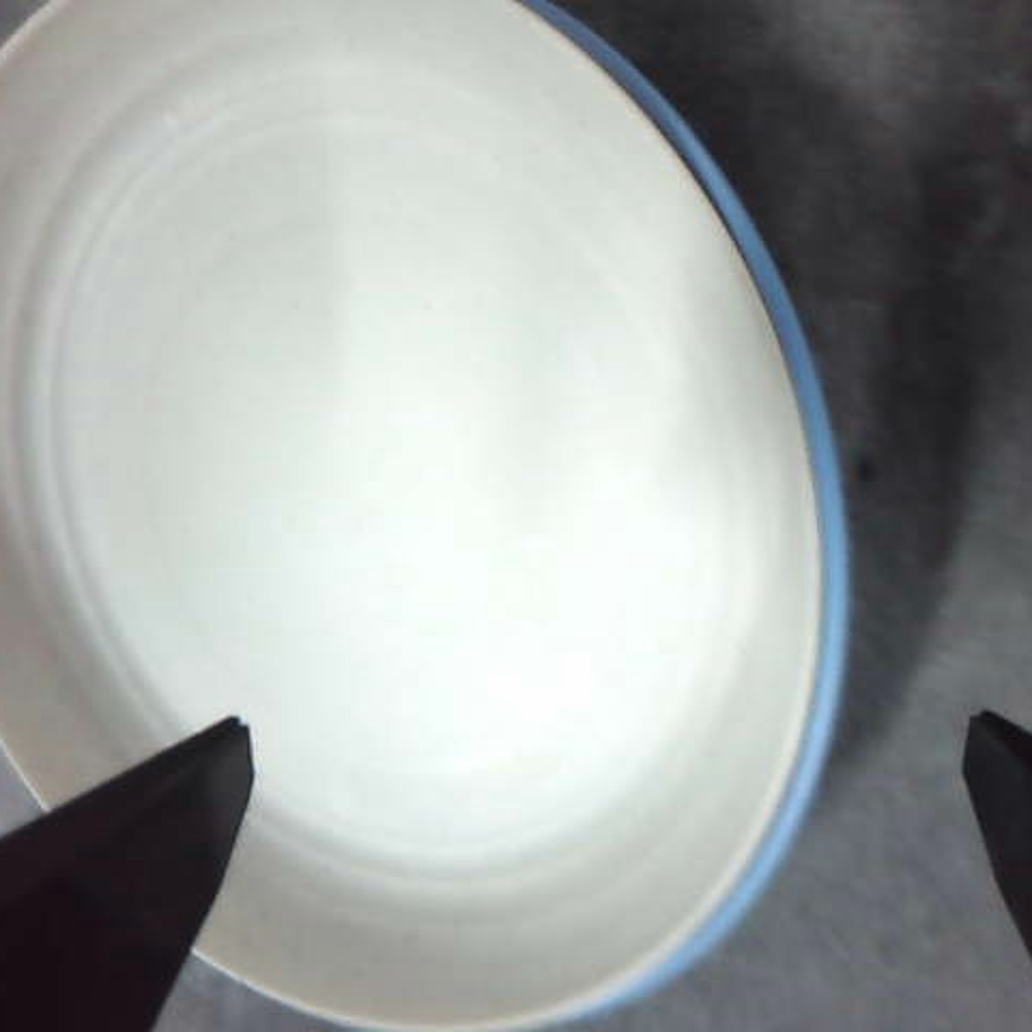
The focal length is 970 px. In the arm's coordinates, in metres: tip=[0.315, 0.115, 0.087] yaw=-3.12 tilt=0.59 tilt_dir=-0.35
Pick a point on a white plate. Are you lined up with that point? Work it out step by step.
White plate: at (377, 474)
Where the gripper would land: (769, 646)
Gap right in the picture: about -0.089 m
Gap up in the picture: about 0.023 m
Picture right, in the arm's axes = (cos(yaw), sin(yaw)) = (cos(-3.12), sin(-3.12)) = (-1.000, -0.022)
Picture up, in the arm's axes = (-sin(yaw), cos(yaw)) = (0.022, -1.000)
Move = gap right * picture right + gap up * picture up = -0.089 * (-1.000, -0.022) + 0.023 * (0.022, -1.000) = (0.090, -0.021) m
New position = tip + move = (0.315, 0.115) + (0.090, -0.021) = (0.405, 0.094) m
Distance to move = sqrt(0.090^2 + (-0.021)^2) = 0.092 m
Lined up (within 0.02 m)? 0.092 >= 0.02, so no
